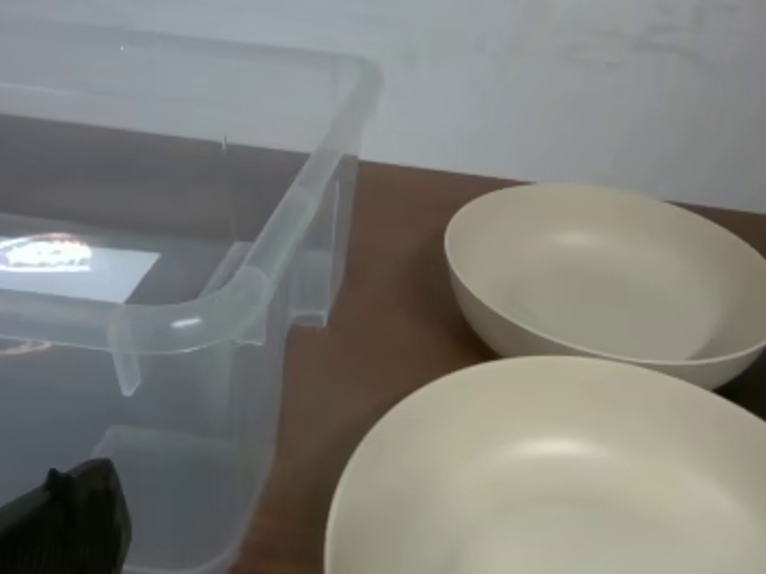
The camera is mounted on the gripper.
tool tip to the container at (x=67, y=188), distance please 44.9 cm
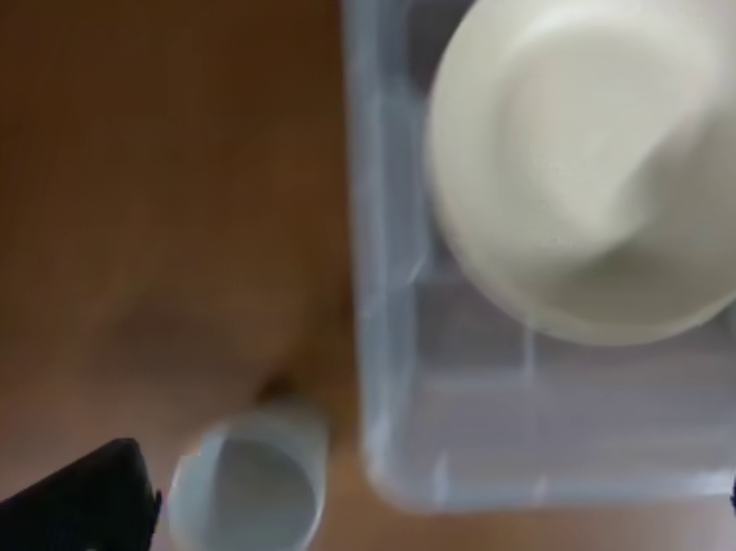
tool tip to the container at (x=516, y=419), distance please 32.0 cm
